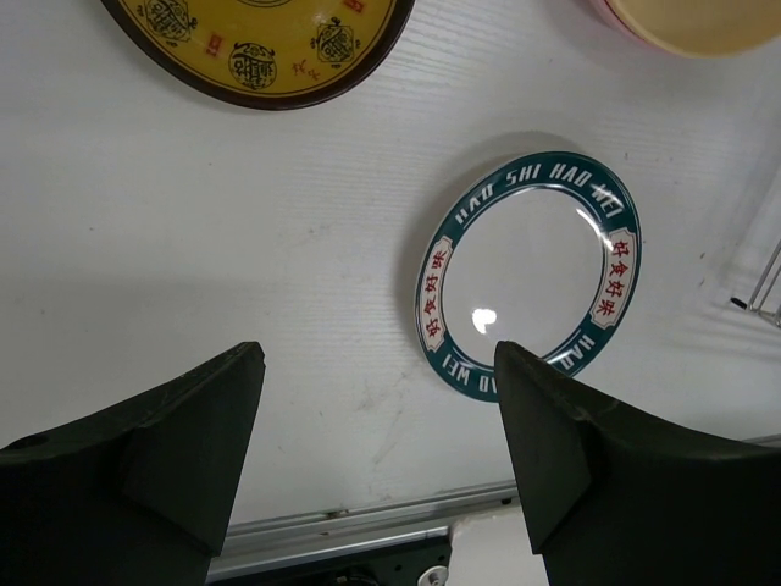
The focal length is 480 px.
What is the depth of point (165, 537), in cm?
8.7
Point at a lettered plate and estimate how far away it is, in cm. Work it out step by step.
Position in the image: (532, 259)
Endpoints: (449, 385), (607, 168)
Size in pixels = √((607 - 449)² + (385 - 168)²) = 268 px
Actual size ≈ 17.6 cm
Distance from the camera = focal length × actual size / size in pixels = 480 × 17.6 / 268 = 31.5 cm
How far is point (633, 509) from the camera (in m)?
0.06
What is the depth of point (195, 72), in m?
0.21
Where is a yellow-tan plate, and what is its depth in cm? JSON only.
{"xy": [253, 54], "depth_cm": 22.6}
